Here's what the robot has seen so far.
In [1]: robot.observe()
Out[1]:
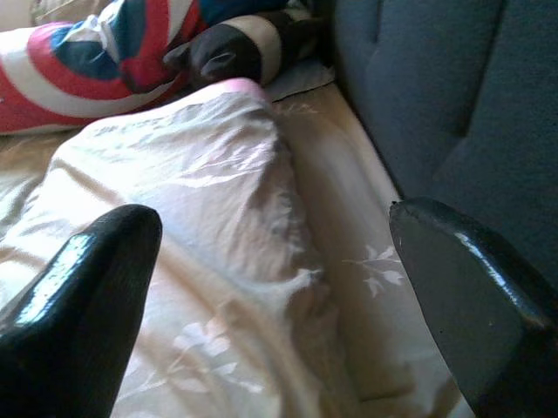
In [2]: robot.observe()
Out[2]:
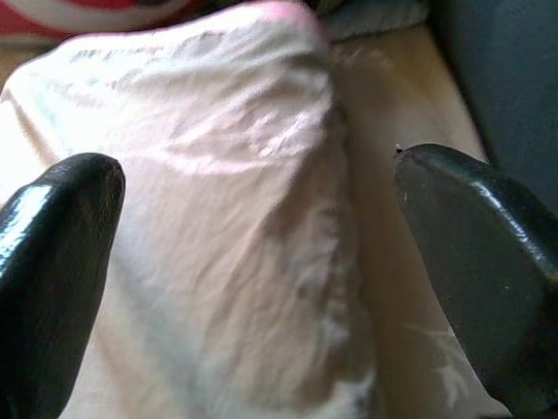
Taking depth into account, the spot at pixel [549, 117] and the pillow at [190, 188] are 26.8 centimeters apart.
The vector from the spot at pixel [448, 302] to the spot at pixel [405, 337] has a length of 26.1 centimeters.
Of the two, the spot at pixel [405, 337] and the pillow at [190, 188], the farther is the spot at pixel [405, 337].
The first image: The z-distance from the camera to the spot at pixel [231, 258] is 31.6 centimeters.
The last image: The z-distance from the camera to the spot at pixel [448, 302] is 8.6 centimeters.
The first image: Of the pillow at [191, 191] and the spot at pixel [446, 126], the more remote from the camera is the pillow at [191, 191].
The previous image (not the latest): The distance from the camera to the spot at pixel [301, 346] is 24.2 centimeters.
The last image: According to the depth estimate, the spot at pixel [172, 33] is 47.4 centimeters from the camera.
